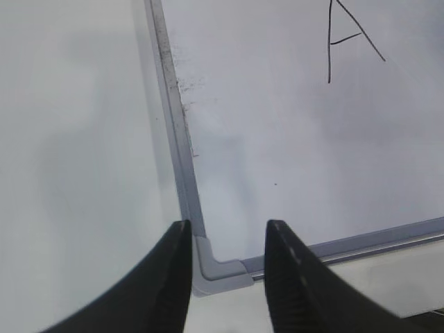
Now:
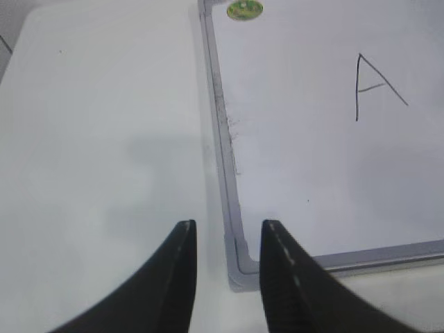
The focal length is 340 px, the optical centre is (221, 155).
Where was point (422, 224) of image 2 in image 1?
[395, 209]
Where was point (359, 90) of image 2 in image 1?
[332, 42]
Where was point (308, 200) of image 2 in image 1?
[275, 186]
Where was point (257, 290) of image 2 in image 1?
[223, 295]
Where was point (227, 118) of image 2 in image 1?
[178, 82]
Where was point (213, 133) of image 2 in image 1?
[162, 101]
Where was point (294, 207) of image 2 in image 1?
[260, 195]
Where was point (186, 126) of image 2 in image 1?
[128, 92]
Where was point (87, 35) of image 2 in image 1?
out of view
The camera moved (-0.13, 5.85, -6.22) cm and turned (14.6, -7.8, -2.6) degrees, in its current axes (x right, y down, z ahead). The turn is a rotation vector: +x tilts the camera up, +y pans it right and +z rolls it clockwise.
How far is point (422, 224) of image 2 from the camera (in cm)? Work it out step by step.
In image 1: (395, 209)
Lens distortion: small
With the camera's turn undone = (395, 209) rotated by (-14.6, 7.8, 2.6) degrees = (472, 324)
Shift in y = 324 − 224 = 100 px
Pixels from centre = 324 − 155 = 169 px
Depth = (focal length × move down − pixels from centre × move ahead) / shift = (340 × 5.85 − 169 × (-6.22)) / 100 = (1989 − (-1051.18)) / 100 = 3040.18 / 100 = 30.4 cm
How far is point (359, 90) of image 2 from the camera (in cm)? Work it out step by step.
In image 1: (332, 42)
Lens distortion: small
With the camera's turn undone = (332, 42) rotated by (-14.6, 7.8, 2.6) degrees = (382, 135)
Shift in y = 135 − 90 = 45 px
Pixels from centre = 135 − 155 = -20 px
Depth = (focal length × move down − pixels from centre × move ahead) / shift = (340 × 5.85 − (-20) × (-6.22)) / 45 = (1989 − 124.4) / 45 = 1864.6 / 45 = 41.4 cm
